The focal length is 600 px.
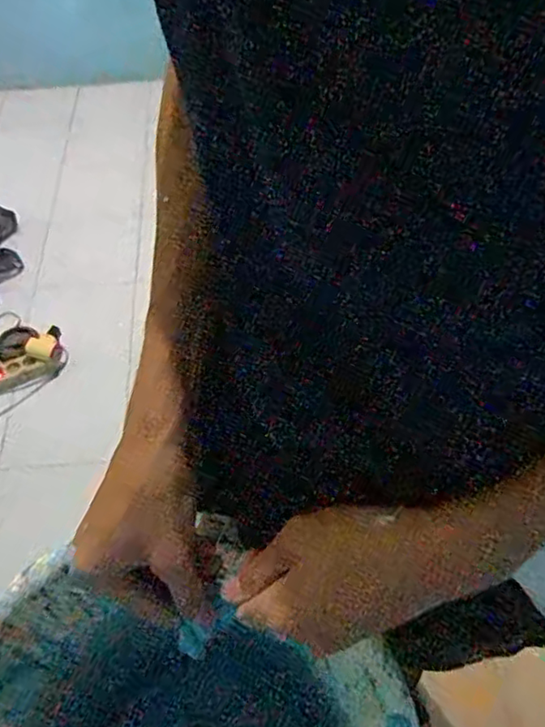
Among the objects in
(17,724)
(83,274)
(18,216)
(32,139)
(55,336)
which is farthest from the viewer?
(32,139)

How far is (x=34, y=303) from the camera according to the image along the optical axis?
162.8 cm

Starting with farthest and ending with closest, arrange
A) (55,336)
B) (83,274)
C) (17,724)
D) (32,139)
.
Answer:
(32,139)
(83,274)
(55,336)
(17,724)

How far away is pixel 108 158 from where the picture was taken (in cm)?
199.4

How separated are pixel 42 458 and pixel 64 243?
0.708 meters

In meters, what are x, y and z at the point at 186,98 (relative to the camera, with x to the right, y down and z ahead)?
(-0.048, -0.147, 0.332)

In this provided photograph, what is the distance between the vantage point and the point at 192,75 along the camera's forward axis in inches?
12.86

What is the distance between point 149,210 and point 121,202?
93mm

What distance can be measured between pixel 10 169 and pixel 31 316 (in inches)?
26.86

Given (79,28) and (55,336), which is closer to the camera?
(55,336)

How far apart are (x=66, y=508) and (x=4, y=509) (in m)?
0.137

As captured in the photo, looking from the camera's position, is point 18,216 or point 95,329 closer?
point 95,329

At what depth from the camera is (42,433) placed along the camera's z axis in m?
1.435

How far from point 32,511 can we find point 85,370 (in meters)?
0.376

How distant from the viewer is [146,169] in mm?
1999

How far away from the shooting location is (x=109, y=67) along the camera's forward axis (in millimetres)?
1860

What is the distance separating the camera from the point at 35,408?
4.743ft

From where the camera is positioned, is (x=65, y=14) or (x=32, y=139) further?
(x=32, y=139)

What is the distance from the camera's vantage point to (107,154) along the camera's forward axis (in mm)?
2000

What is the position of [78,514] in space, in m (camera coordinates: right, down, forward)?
(-0.463, 0.358, 1.400)

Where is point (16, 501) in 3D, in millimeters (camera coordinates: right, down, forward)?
(-593, 318, 1354)

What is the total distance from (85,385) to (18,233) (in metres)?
0.619

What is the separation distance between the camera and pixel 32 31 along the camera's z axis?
1644 millimetres
